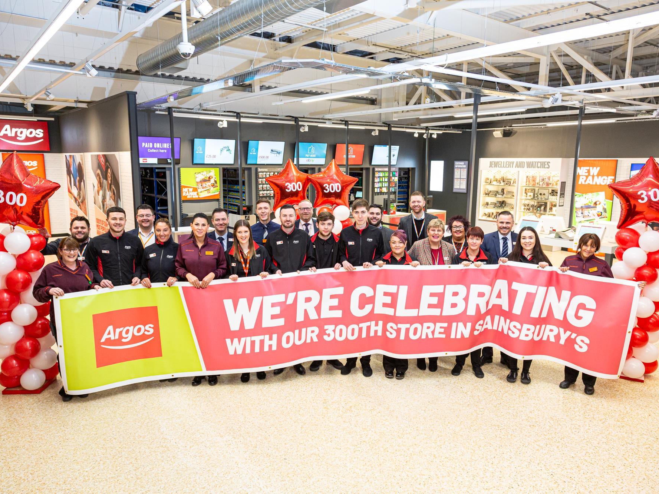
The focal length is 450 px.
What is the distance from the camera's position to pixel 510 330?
4633 mm

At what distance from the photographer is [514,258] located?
15.4 ft

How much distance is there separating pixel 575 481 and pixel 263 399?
103 inches

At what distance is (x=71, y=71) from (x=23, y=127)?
6.80 meters

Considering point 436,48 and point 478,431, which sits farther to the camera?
point 436,48

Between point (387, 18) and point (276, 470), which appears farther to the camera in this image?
point (387, 18)

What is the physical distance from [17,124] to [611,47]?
1530 centimetres

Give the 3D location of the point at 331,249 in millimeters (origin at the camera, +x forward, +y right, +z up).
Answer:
(4875, 23, -25)

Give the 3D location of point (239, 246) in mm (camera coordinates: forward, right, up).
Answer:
(4479, -886, 3)

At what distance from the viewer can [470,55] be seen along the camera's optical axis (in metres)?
5.25

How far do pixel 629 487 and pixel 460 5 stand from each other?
239 inches

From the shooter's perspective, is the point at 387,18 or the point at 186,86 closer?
the point at 387,18

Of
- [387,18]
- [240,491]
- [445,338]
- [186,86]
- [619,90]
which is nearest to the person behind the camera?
[240,491]

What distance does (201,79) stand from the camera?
11800 millimetres

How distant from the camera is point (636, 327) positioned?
462 centimetres

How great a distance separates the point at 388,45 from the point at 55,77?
7988mm

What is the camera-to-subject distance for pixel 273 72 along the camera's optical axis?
5.60m

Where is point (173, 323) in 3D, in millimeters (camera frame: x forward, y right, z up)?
(4260, -1467, -718)

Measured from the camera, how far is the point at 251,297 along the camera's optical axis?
4339 millimetres

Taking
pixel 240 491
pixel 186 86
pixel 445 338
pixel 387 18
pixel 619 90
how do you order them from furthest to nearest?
pixel 186 86 → pixel 619 90 → pixel 387 18 → pixel 445 338 → pixel 240 491

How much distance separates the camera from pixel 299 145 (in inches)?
533

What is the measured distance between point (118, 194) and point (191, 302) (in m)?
5.82

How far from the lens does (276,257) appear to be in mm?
4809
